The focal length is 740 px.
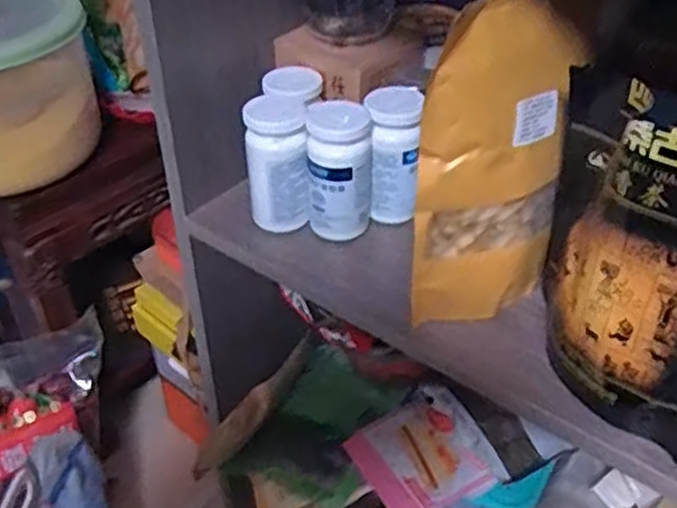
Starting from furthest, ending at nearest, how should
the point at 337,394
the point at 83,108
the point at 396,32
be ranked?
the point at 83,108 > the point at 337,394 > the point at 396,32

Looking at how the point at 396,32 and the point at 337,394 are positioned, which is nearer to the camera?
the point at 396,32

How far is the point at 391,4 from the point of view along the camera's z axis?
635 millimetres

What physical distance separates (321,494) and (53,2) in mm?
700

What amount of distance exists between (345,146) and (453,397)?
0.305 metres

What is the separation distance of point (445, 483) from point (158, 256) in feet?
2.245

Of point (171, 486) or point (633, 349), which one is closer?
point (633, 349)

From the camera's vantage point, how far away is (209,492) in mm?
1253

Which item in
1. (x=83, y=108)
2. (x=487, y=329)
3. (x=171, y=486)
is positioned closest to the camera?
(x=487, y=329)

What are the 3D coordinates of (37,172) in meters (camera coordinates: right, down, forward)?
(-0.410, -0.110, 1.008)

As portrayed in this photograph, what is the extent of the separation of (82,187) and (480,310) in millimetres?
722

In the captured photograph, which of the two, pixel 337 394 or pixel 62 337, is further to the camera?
pixel 62 337

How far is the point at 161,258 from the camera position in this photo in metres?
1.219

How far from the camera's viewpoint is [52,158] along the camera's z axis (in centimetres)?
100.8

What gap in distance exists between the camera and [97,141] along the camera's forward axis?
1067 millimetres

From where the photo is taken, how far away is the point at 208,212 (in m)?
0.658

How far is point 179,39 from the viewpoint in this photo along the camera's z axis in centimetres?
59.3

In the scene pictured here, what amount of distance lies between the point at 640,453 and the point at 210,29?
448 mm

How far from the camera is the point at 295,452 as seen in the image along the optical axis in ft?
2.688

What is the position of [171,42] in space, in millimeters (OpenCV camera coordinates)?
(-133, -169, 590)

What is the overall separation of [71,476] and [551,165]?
87.6cm

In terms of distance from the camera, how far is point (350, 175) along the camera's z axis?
1.887 ft

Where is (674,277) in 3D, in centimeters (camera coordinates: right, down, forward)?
(17.8, 1.2, 39.1)
